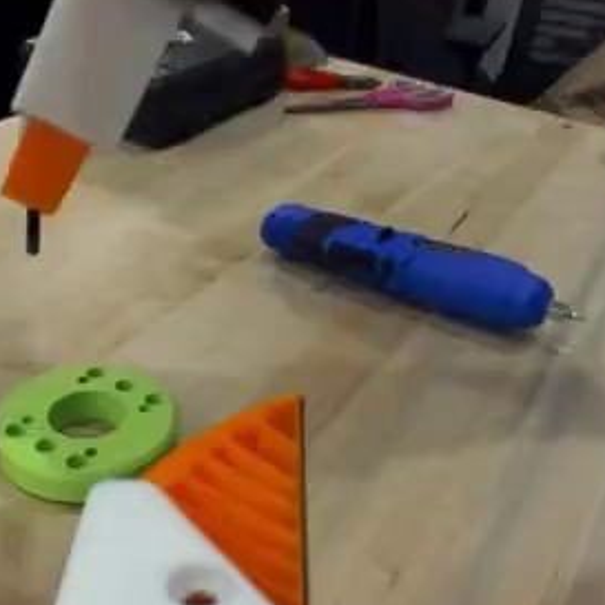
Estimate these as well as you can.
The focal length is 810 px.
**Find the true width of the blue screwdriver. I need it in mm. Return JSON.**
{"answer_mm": 43}

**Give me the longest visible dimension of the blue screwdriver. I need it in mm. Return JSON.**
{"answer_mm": 228}

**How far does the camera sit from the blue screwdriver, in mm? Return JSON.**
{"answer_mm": 519}

